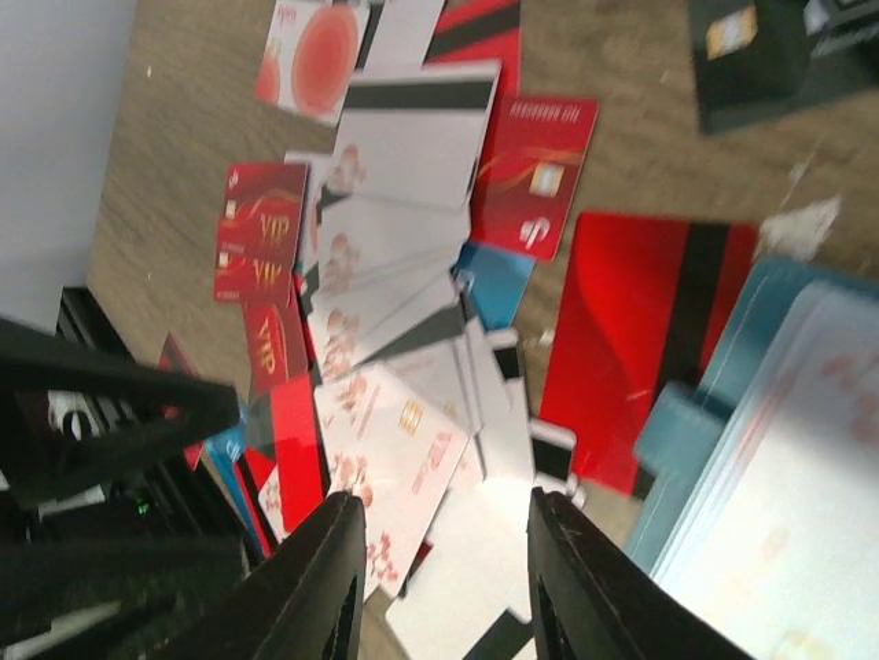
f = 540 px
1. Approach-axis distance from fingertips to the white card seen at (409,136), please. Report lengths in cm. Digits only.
15.9
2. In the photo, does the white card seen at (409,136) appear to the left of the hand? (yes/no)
yes
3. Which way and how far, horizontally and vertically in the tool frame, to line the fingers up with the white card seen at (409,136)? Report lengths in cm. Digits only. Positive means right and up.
-1.5, 5.0
